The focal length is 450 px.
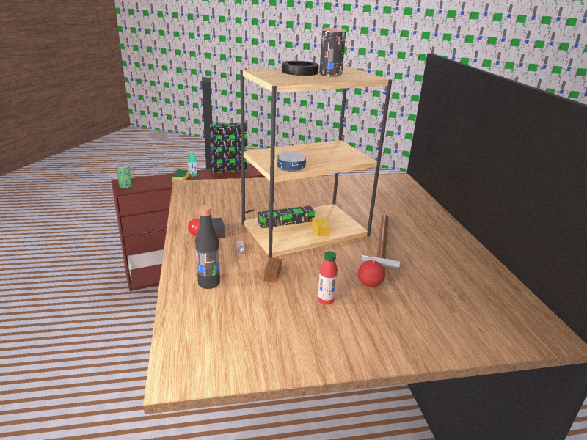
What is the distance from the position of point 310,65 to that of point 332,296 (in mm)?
650

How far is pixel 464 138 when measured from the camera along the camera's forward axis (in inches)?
61.84

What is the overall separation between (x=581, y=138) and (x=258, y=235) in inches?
36.04

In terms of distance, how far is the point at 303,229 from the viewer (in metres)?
1.496

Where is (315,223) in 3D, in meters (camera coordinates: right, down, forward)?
(0.071, 0.011, 1.476)

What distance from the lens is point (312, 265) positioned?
1.341m

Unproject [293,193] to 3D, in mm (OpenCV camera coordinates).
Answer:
(1, -106, 1788)

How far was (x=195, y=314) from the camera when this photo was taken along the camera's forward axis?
3.685 ft

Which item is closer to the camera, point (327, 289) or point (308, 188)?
point (327, 289)

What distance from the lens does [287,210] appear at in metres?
1.530

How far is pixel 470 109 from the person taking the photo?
1.523m

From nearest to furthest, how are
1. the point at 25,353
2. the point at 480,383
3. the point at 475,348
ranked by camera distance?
the point at 475,348, the point at 480,383, the point at 25,353

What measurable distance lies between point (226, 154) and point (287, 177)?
1.460m

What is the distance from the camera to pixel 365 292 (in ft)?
4.040

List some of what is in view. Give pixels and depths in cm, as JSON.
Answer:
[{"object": "block", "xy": [321, 226], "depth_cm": 145.0}, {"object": "bottle", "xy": [207, 251], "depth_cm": 116.0}, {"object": "can", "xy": [332, 51], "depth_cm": 124.1}]

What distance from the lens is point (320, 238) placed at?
1.449m

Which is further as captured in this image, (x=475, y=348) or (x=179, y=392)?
(x=475, y=348)

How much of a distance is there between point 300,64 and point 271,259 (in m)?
0.583
